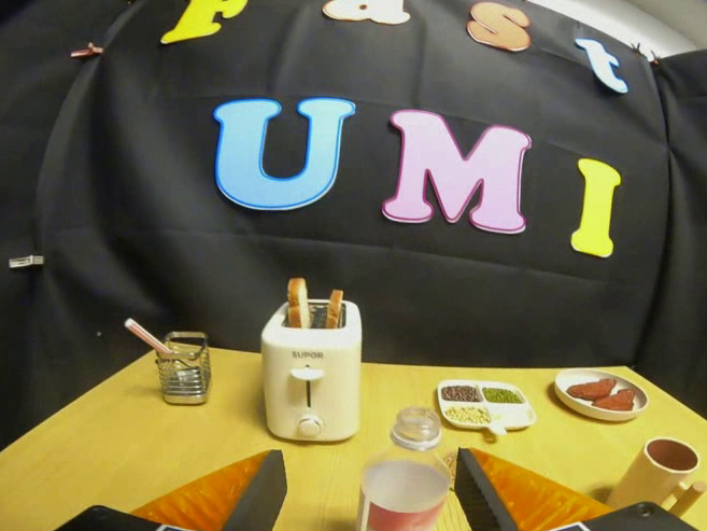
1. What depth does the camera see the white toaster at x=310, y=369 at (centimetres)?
36.5 cm
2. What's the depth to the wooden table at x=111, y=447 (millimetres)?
298 mm
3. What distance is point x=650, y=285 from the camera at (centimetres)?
80.2 cm
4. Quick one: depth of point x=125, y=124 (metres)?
0.676 m
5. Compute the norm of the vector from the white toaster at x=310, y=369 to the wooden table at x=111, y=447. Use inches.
11.3 in
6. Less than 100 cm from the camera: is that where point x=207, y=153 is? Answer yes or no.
yes
